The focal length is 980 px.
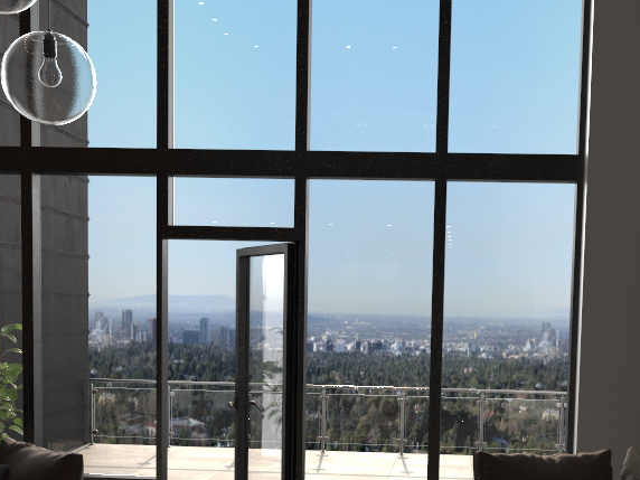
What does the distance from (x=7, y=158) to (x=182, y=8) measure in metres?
1.43

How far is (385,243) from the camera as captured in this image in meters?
6.15

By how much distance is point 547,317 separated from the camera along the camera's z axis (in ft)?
19.6

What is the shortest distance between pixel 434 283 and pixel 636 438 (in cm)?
153

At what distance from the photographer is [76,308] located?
6392 mm

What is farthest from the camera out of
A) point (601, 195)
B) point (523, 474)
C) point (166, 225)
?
point (166, 225)

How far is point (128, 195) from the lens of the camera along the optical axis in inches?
252

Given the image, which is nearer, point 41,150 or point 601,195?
point 601,195

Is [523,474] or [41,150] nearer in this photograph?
[523,474]

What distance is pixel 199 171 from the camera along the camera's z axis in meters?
6.23

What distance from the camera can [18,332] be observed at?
6.43 m

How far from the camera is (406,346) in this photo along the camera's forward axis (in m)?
6.08

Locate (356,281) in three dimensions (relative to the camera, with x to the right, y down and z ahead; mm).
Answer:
(227, 259, 6154)

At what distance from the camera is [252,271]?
6.79 m

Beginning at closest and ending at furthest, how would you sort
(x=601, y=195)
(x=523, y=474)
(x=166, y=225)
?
(x=523, y=474), (x=601, y=195), (x=166, y=225)

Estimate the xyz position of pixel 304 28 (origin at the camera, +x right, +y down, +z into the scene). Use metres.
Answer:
(-0.08, -1.25, 6.21)

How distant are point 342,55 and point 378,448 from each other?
243 cm

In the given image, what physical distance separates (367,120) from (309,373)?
1603mm

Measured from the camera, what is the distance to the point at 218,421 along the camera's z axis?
1087 cm

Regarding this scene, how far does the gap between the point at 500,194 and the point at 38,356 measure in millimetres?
3091

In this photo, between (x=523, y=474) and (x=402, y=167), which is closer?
(x=523, y=474)

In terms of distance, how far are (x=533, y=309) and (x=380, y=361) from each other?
1.00m

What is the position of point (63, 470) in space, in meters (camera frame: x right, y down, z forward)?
(-1.14, 1.02, 4.33)
